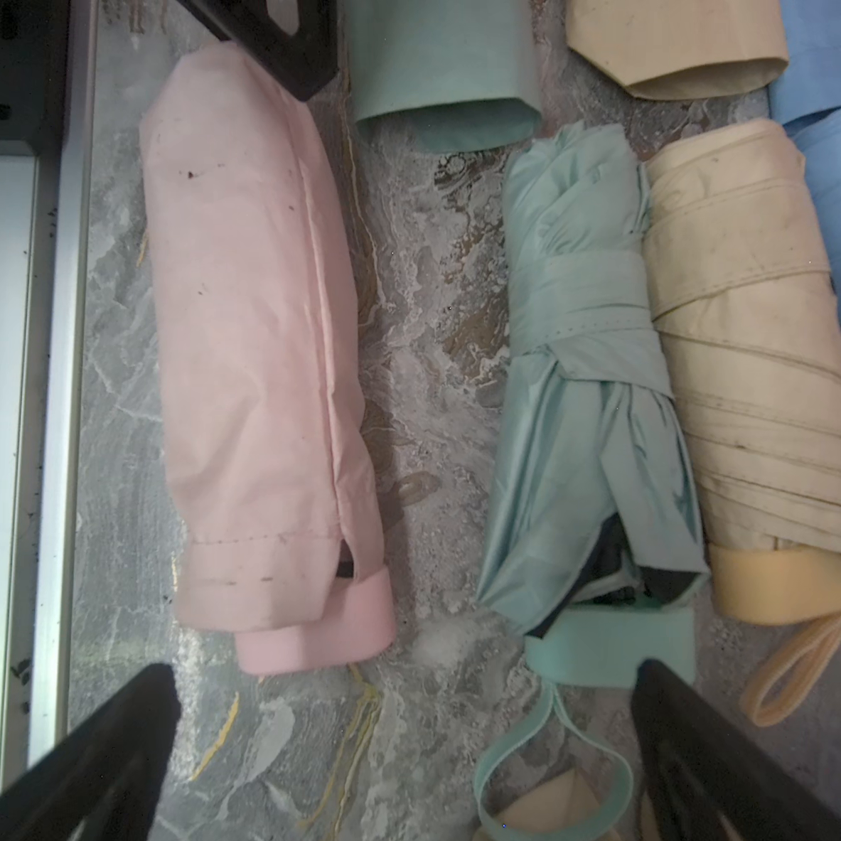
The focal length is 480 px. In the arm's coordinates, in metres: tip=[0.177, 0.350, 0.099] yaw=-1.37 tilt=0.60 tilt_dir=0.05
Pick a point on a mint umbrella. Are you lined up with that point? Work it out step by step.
Mint umbrella: at (585, 414)
Spot straight below the gripper: (380, 614)
Gap right in the picture ≈ 0.060 m
Gap up in the picture ≈ 0.059 m
Picture right, in the arm's axes = (cos(yaw), sin(yaw)) = (cos(-1.37), sin(-1.37)) = (0.199, -0.980)
Picture up, in the arm's axes = (-sin(yaw), cos(yaw)) = (0.980, 0.199)
Move = gap right × picture right + gap up × picture up = 0.060 × (0.199, -0.980) + 0.059 × (0.980, 0.199) = (0.070, -0.047) m
Goal = tip + move = (0.177, 0.350) + (0.070, -0.047) = (0.247, 0.303) m
Distance to move = √(0.070² + (-0.047)²) = 0.084 m
Lined up (within 0.02 m)? 0.084 ≥ 0.02, so no
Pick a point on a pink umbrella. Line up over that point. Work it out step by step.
Pink umbrella: at (327, 626)
Spot straight below the gripper: (380, 614)
Gap right in the picture ≈ -0.017 m
Gap up in the picture ≈ -0.002 m
Picture right, in the arm's axes = (cos(yaw), sin(yaw)) = (cos(-1.37), sin(-1.37)) = (0.199, -0.980)
Picture up, in the arm's axes = (-sin(yaw), cos(yaw)) = (0.980, 0.199)
Move = gap right × picture right + gap up × picture up = -0.017 × (0.199, -0.980) + (-0.002) × (0.980, 0.199) = (-0.005, 0.016) m
Goal = tip + move = (0.177, 0.350) + (-0.005, 0.016) = (0.172, 0.366) m
Distance to move = √((-0.005)² + 0.016²) = 0.017 m
Lined up before moving (within 0.02 m)? 0.017 < 0.02, so yes
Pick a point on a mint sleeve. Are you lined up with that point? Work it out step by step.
Mint sleeve: at (439, 74)
Spot straight below the gripper: (380, 614)
Gap right in the picture ≈ 0.017 m
Gap up in the picture ≈ 0.168 m
Picture right, in the arm's axes = (cos(yaw), sin(yaw)) = (cos(-1.37), sin(-1.37)) = (0.199, -0.980)
Picture up, in the arm's axes = (-sin(yaw), cos(yaw)) = (0.980, 0.199)
Move = gap right × picture right + gap up × picture up = 0.017 × (0.199, -0.980) + 0.168 × (0.980, 0.199) = (0.168, 0.017) m
Goal = tip + move = (0.177, 0.350) + (0.168, 0.017) = (0.345, 0.367) m
Distance to move = √(0.168² + 0.017²) = 0.169 m
Lined up (within 0.02 m)? 0.169 ≥ 0.02, so no
